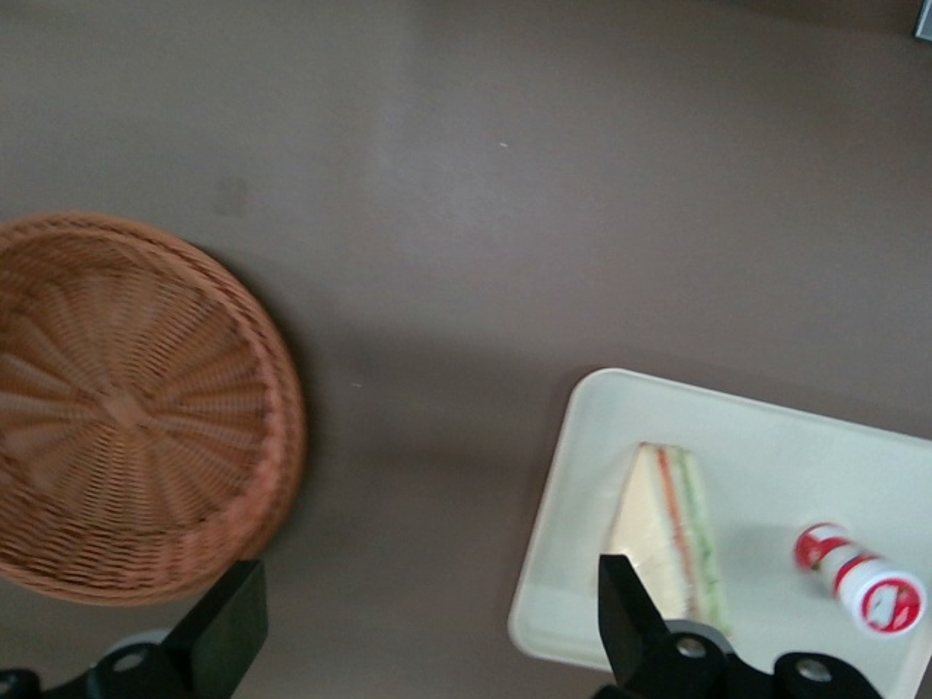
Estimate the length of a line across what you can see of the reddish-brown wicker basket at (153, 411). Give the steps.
True span ~ 27.8 cm
Opposite edges: (152, 229), (152, 600)
Apparent span = 600 - 229 = 371 px
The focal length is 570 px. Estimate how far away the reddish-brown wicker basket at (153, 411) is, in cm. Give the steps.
Distance = focal length * true span / apparent span = 570 * 27.8 / 371 = 42.7 cm
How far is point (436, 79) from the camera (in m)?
0.428
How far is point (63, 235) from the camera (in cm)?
38.7
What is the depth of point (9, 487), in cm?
44.8
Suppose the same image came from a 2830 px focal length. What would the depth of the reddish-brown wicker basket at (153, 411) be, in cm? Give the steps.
Distance = focal length * true span / apparent span = 2830 * 27.8 / 371 = 212.1 cm
